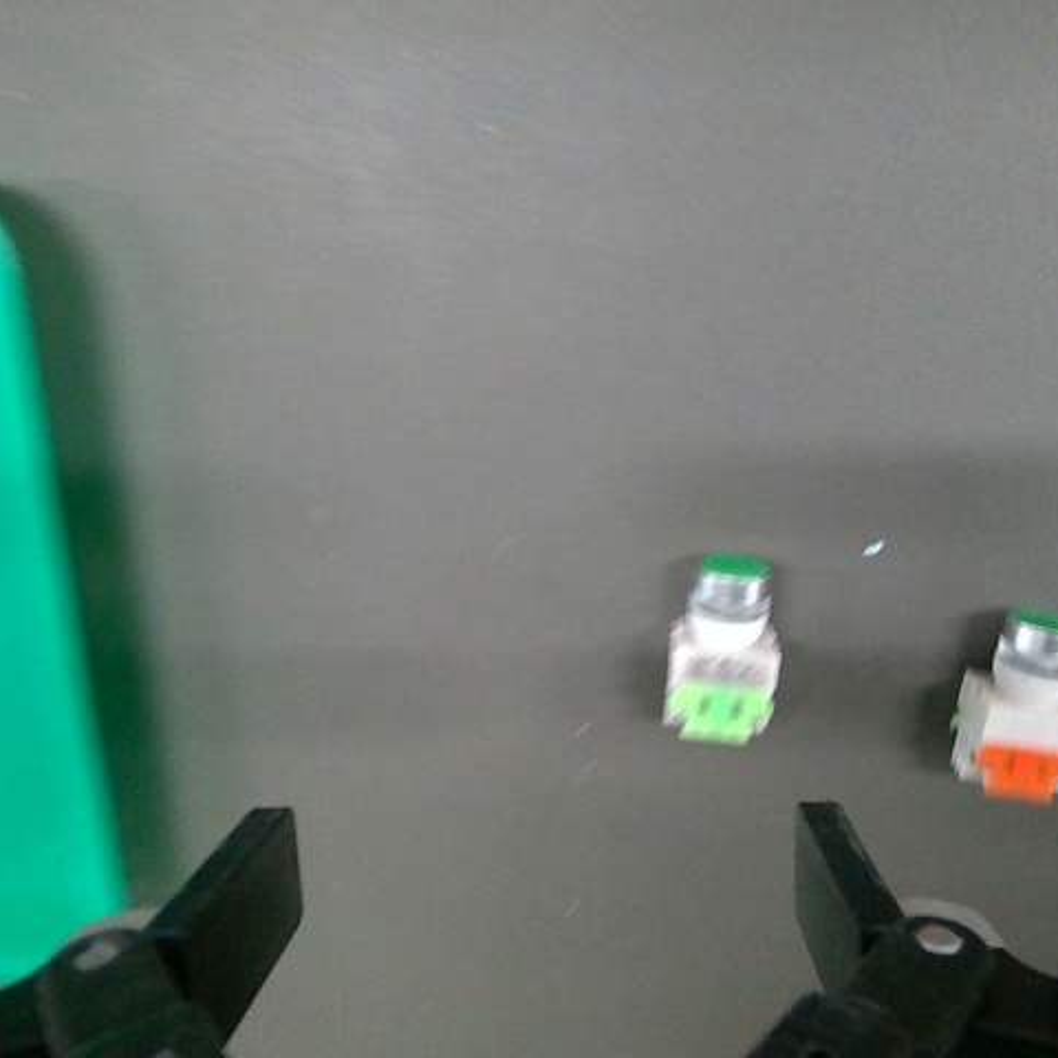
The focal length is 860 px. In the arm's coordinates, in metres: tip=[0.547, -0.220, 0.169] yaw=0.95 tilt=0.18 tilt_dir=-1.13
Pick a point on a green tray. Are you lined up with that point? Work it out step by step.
Green tray: pixel (7, 860)
Going straight down, the gripper lands at: (615, 593)
Error right in the picture ≈ -0.278 m
Error up in the picture ≈ -0.130 m
Picture right, in the arm's axes = (cos(yaw), sin(yaw)) = (cos(0.95), sin(0.95)) = (0.582, 0.813)
Picture up, in the arm's axes = (-sin(yaw), cos(yaw)) = (-0.813, 0.582)
Move = error right · picture right + error up · picture up = -0.278 · (0.582, 0.813) + (-0.130) · (-0.813, 0.582) = (-0.056, -0.302) m
Goal = tip + move = (0.547, -0.220) + (-0.056, -0.302) = (0.491, -0.522) m
Length of the move = √((-0.056)² + (-0.302)²) = 0.307 m
Lined up (within 0.02 m)? 0.307 ≥ 0.02, so no
